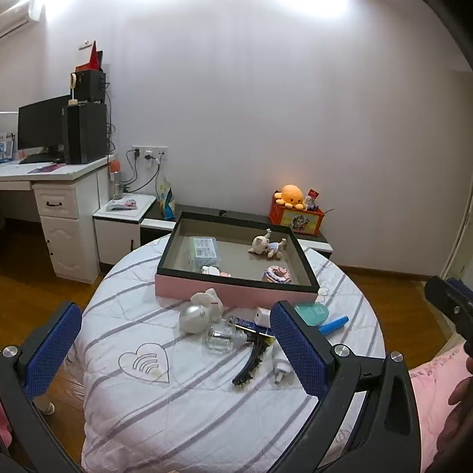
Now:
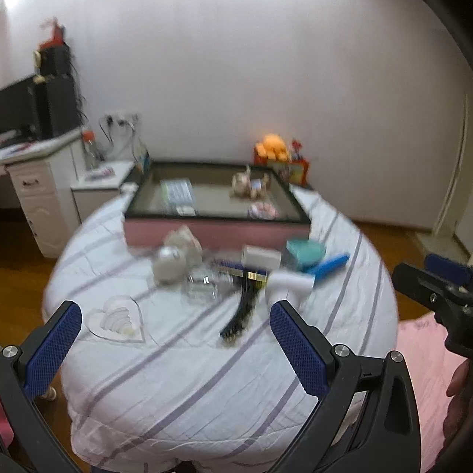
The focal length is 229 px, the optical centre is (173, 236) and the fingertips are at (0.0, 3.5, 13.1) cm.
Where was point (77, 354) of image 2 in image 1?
[108, 388]
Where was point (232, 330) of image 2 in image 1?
[242, 379]
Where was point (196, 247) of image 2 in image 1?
[219, 306]
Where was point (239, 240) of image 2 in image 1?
[255, 300]
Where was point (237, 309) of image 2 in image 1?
[247, 362]
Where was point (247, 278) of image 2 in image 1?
[258, 335]
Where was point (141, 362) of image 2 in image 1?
[165, 399]
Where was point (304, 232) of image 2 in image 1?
[312, 295]
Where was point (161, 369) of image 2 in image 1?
[182, 406]
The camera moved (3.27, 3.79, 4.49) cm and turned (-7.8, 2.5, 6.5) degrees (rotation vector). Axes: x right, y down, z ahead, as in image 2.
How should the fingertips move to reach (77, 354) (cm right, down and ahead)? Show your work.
Match in image 1: (108, 388)
Lens distortion: too large to triangulate
Depth: about 20.5 cm
Right of the camera: about -10.3 cm
Down from the camera: about 12.6 cm
From the fingertips = (right, down, depth) - fingertips = (-10.3, 12.6, 20.5) - (0.0, 3.5, 13.1) = (-10.3, 9.1, 7.4) cm
Would closing now pinch that exact spot? no
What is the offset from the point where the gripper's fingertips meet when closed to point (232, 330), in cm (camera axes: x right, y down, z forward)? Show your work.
Match in image 1: (242, 379)
Lens distortion: too large to triangulate
Depth: about 21.7 cm
Right of the camera: about 6.1 cm
Down from the camera: about 9.7 cm
From the fingertips = (right, down, depth) - fingertips = (6.1, 9.7, 21.7) - (0.0, 3.5, 13.1) = (6.1, 6.2, 8.6) cm
Would closing now pinch that exact spot? no
